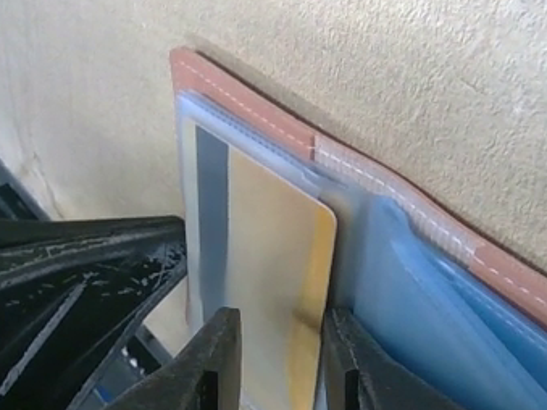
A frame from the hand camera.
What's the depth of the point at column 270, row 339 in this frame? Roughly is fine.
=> 7 in.
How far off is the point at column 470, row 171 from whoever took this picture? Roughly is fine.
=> 4 in.
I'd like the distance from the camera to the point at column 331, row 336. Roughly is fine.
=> 5 in.
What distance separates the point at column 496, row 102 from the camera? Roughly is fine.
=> 4 in.
